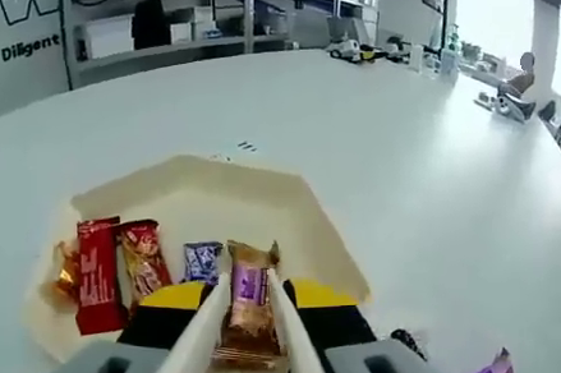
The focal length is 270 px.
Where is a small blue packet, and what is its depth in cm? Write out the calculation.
Pixel: (202, 259)
Edges: (185, 263), (219, 263)
Span in pixels = 219 - 185 = 34 px
Physical span ~ 2.1 cm
Depth = focal length * physical span / span in pixels = 270 * 2.1 / 34 = 16.7 cm
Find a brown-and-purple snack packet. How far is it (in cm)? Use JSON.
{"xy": [249, 305], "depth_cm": 12.6}
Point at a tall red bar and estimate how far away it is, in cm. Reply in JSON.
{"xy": [97, 276], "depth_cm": 13.5}
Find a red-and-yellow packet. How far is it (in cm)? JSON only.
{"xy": [143, 257], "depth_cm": 15.3}
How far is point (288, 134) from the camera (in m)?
0.35
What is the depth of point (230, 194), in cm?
22.0
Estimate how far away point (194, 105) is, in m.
0.46
